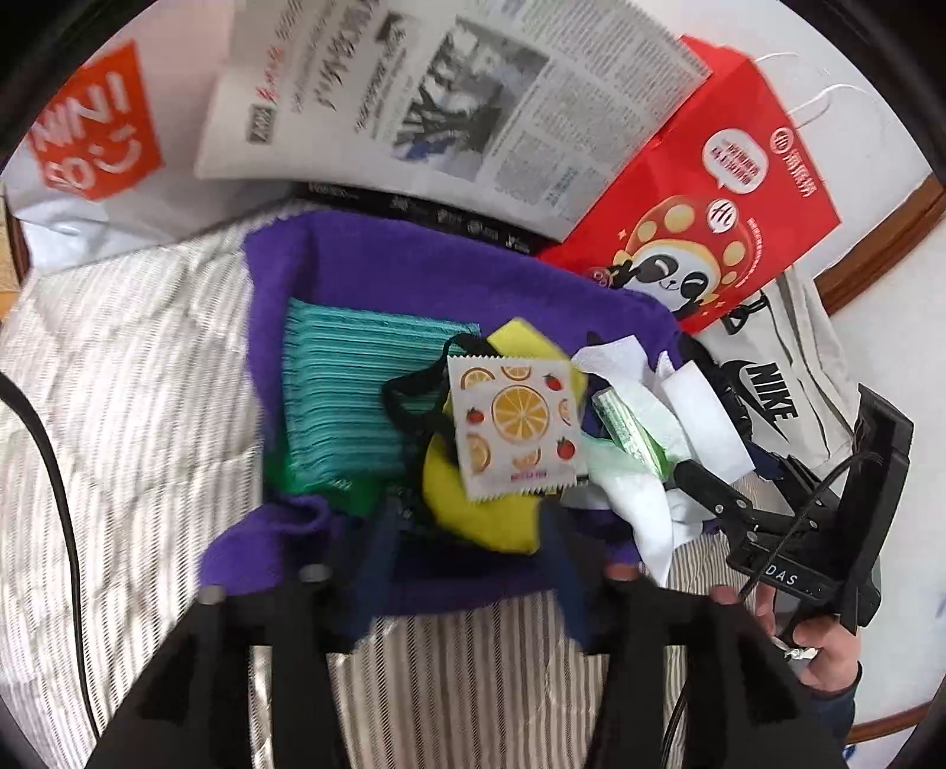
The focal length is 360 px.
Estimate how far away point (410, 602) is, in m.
0.126
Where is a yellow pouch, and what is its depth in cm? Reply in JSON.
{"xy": [479, 509], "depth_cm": 14.3}
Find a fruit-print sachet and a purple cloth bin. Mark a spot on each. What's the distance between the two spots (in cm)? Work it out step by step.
Fruit-print sachet: pixel (515, 426), depth: about 16.0 cm
Purple cloth bin: pixel (414, 278), depth: about 21.8 cm
Gap across the image: about 10.5 cm
Depth gap = 21.8 - 16.0 = 5.8 cm
Total distance = sqrt(gap across the image^2 + depth gap^2) = sqrt(10.5^2 + 5.8^2) = 12.0 cm
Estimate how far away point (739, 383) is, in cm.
35.2
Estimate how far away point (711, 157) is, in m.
0.176
